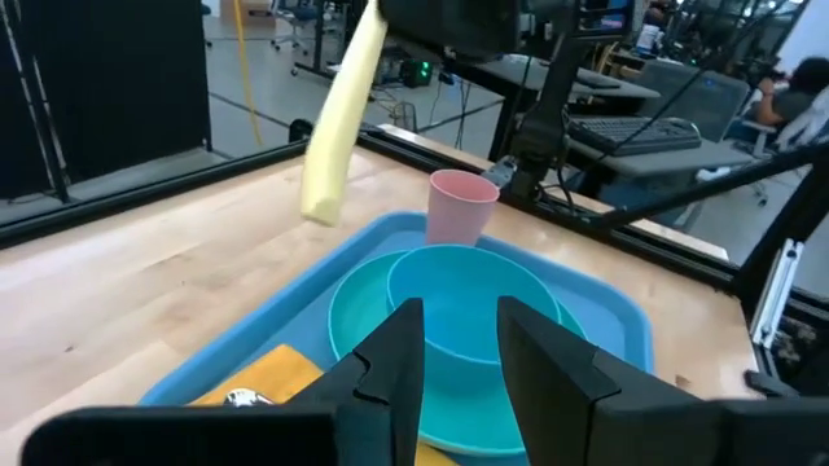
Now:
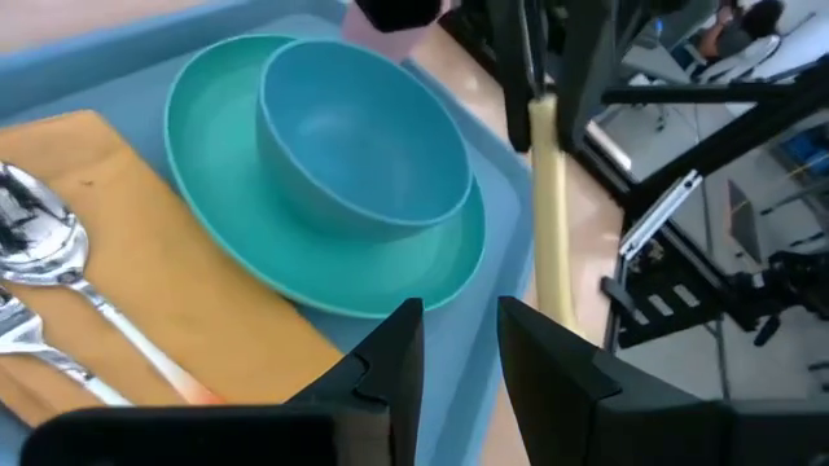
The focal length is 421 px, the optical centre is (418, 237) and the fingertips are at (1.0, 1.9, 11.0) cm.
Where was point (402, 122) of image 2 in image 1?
[489, 285]
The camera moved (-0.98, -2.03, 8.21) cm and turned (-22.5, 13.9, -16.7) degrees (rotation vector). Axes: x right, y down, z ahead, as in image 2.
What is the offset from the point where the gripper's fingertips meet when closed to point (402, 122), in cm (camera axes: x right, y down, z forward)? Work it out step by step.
Same point in image 1: (489, 285)
Lens distortion: small
Corrected for the turn = (489, 285) rotated by (22.5, -13.9, 16.7) degrees = (394, 122)
Shift in x = 394 - 402 = -8 px, too small to triangulate
Estimated depth ≈ 33.8 cm
Right of the camera = (x - centre x) * depth / focal length = (402 - 418) * 33.8 / 421 = -1.3 cm
Down from the camera = (y - centre y) * depth / focal length = (122 - 237) * 33.8 / 421 = -9.2 cm
Offset = (right, down, depth) - fingertips = (-1.3, -9.2, 33.8) - (1.0, 1.9, 11.0) = (-2.3, -11.1, 22.8) cm
Between the fingers? no
